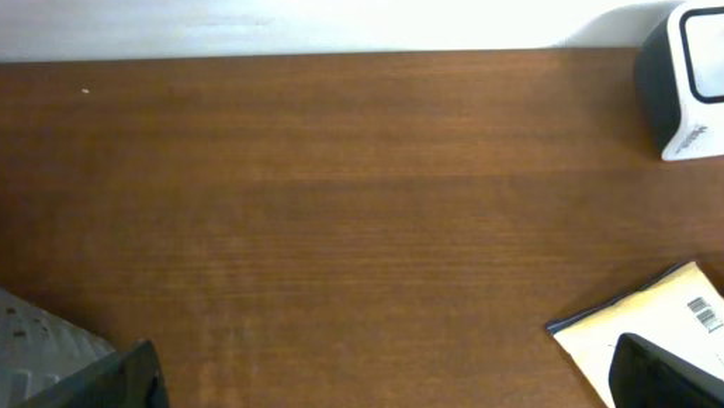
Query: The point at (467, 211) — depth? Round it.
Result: 41 centimeters
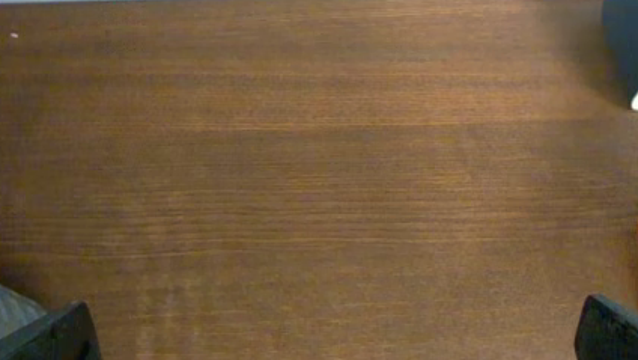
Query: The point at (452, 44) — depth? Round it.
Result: 45 centimeters
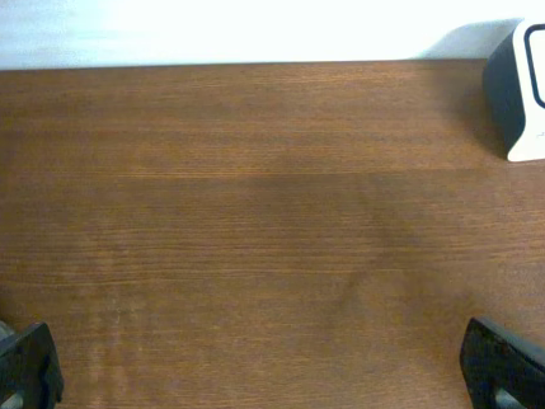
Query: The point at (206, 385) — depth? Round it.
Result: 35 centimeters
